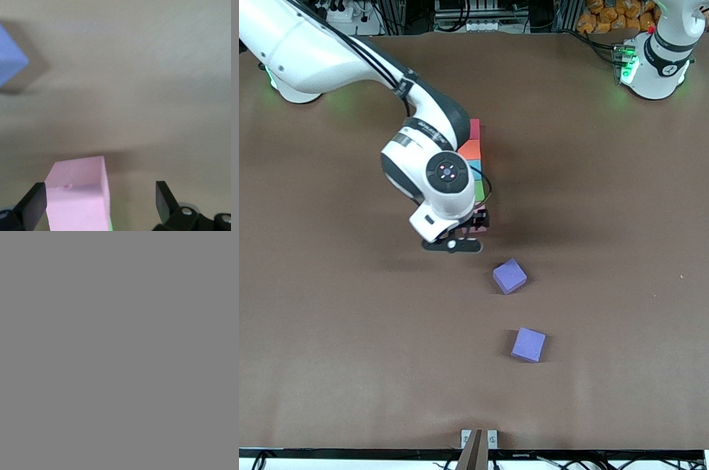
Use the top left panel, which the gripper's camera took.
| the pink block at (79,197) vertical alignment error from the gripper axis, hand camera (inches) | down: 0.5 |
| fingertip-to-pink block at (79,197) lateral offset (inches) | left: 0.8 |
